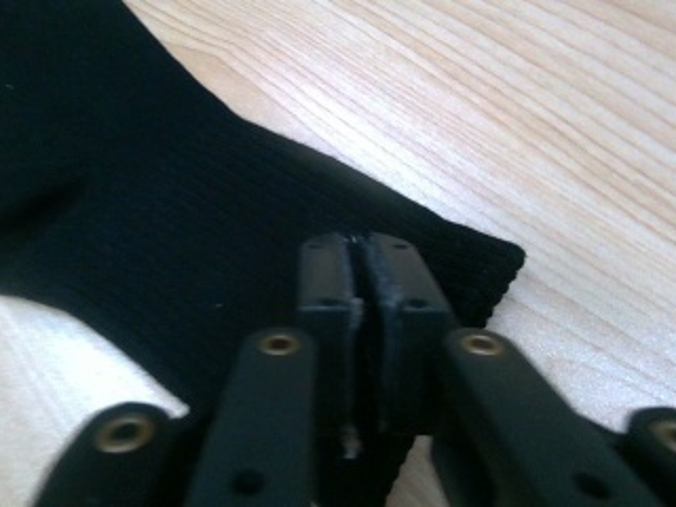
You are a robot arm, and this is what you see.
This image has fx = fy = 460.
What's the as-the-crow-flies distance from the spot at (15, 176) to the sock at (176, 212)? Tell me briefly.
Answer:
Roughly 52 millimeters in a straight line.
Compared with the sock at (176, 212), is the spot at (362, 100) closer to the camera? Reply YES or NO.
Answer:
NO
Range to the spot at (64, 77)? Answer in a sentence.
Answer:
That's 149 millimeters.
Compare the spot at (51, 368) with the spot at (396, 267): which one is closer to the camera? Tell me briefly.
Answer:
Should be the spot at (396, 267).
